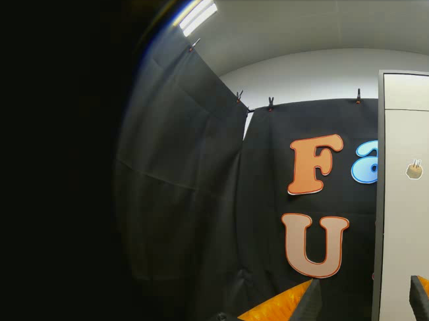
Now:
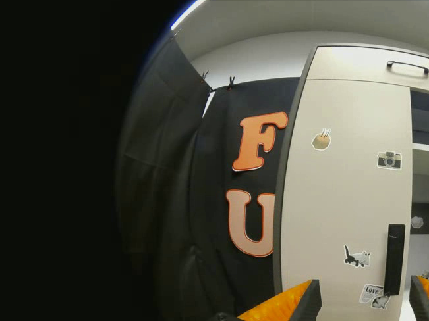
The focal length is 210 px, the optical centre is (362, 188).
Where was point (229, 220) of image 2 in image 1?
[286, 243]
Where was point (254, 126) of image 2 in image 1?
[307, 149]
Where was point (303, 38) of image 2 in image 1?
[337, 56]
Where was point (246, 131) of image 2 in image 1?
[299, 153]
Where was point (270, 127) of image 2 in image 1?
[325, 150]
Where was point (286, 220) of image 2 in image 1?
[387, 242]
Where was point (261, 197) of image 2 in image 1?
[324, 220]
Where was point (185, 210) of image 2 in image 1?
[233, 232]
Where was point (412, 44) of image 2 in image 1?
out of view
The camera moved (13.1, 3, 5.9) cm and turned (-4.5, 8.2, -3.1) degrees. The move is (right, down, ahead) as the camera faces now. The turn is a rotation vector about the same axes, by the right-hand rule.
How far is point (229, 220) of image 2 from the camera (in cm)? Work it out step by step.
Same point in image 1: (286, 243)
Lens distortion: too large to triangulate
Depth ≈ 99.6 cm
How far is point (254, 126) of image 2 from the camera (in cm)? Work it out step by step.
Same point in image 1: (307, 149)
Lens distortion: too large to triangulate
Depth ≈ 104.1 cm
